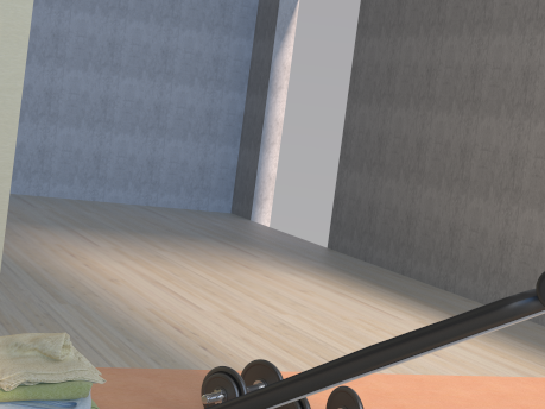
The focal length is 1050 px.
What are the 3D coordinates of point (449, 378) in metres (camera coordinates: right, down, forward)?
(0.71, 0.69, 4.29)

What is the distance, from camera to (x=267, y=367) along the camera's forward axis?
132 inches

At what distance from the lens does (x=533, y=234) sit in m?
6.03

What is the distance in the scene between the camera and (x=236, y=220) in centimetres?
924

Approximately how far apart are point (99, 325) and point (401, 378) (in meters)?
1.25

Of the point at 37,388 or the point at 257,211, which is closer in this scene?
the point at 37,388

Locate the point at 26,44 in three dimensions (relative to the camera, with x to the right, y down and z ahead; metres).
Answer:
(-0.86, -0.56, 3.62)

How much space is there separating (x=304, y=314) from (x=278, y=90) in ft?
14.4

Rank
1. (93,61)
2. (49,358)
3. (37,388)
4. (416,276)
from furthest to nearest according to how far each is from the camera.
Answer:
(93,61), (416,276), (49,358), (37,388)

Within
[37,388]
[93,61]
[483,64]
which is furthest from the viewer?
[93,61]

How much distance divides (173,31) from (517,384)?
5.80 metres

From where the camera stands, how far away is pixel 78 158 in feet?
30.0

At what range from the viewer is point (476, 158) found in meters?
6.55

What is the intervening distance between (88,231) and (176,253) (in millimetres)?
830

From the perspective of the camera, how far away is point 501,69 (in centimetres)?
639

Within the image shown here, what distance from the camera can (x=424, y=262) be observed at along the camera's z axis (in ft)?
22.9

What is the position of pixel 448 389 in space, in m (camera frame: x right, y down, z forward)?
(0.67, 0.71, 4.11)

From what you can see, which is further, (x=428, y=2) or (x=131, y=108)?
(x=131, y=108)

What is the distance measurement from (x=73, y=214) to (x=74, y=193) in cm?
115

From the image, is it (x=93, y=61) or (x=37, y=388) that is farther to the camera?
(x=93, y=61)

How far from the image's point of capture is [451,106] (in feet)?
22.4

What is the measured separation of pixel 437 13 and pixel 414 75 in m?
0.45

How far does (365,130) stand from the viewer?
25.5 ft
